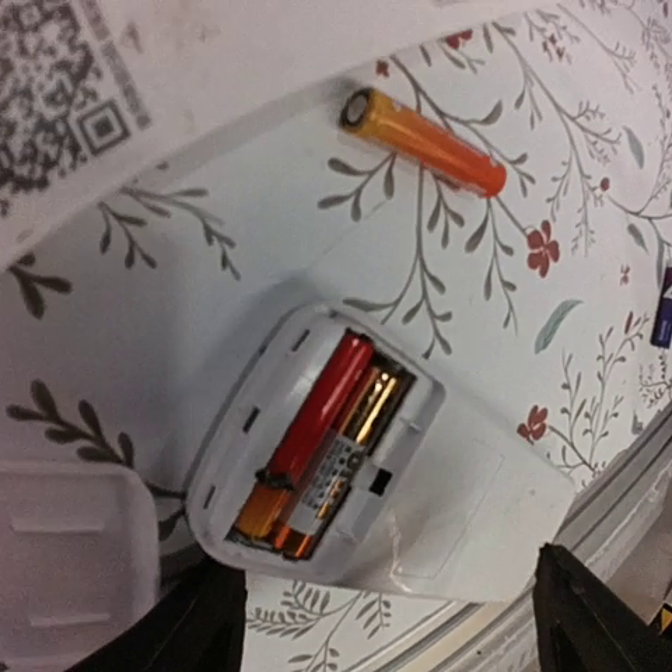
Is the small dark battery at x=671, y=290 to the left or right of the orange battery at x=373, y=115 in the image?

Right.

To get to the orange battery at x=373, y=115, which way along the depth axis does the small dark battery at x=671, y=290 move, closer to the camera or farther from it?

Closer.

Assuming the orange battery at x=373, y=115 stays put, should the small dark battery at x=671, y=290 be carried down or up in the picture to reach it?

Up.

